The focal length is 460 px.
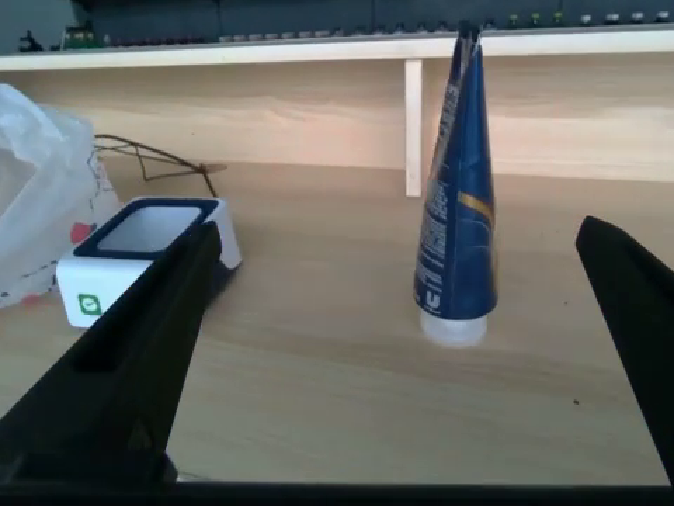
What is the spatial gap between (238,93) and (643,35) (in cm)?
52.1

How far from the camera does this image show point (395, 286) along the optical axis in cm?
38.1

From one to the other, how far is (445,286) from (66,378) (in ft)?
0.77

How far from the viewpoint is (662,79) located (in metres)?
0.46

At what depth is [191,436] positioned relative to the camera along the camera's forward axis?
27.0cm

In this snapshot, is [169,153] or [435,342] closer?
[435,342]

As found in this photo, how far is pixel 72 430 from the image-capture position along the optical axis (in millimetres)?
66

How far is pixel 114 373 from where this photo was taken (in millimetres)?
76

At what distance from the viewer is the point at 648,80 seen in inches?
18.33

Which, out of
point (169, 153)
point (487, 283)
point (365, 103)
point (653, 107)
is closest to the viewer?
point (487, 283)

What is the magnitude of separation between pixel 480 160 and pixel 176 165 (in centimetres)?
63.0

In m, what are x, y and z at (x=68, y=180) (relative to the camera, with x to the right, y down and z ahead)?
(-0.246, -0.066, 0.436)

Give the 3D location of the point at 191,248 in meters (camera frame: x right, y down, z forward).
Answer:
(-0.033, -0.001, 0.106)

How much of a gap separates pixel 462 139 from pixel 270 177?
46.4 centimetres

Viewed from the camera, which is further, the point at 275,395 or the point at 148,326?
the point at 275,395

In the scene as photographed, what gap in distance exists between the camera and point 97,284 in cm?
34.1

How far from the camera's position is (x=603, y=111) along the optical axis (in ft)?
1.63
